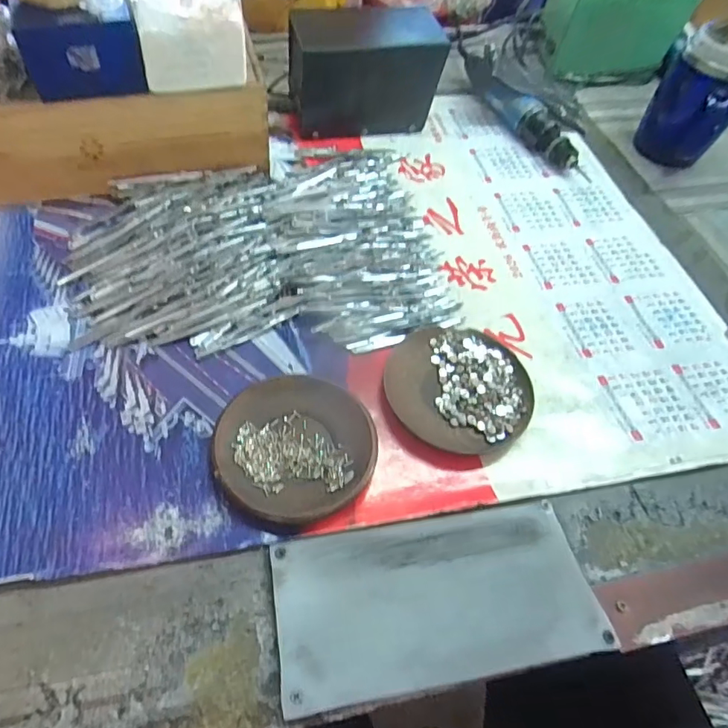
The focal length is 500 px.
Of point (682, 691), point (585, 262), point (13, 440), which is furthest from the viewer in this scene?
point (585, 262)

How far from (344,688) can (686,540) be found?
10.02 inches

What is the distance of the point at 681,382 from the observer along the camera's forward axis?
451 millimetres

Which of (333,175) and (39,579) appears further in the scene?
(333,175)

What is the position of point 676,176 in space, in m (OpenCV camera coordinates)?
(0.378, -0.228, 0.644)

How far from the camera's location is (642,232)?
569 millimetres

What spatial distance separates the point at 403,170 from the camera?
0.582 m

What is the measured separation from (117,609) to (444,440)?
0.806ft

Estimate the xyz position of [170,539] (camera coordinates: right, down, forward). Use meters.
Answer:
(-0.127, 0.115, 0.322)

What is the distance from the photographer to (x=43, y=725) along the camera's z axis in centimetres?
26.0

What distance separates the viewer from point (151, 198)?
0.485 m

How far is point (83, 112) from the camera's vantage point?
1.442ft

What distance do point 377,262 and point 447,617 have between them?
0.941 feet

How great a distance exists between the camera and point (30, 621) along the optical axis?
28.8 centimetres

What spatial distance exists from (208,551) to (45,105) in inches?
15.86

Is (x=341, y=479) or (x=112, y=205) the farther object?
(x=112, y=205)

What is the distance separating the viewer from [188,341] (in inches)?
16.40

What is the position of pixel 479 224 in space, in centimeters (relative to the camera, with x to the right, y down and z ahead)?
(12.1, -14.7, 54.6)

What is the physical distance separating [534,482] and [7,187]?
551 millimetres

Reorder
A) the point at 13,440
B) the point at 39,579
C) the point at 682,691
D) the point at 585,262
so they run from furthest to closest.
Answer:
the point at 585,262 → the point at 682,691 → the point at 13,440 → the point at 39,579

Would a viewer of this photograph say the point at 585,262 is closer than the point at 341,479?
No

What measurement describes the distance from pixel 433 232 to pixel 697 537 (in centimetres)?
34.2

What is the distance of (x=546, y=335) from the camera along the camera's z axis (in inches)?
18.31
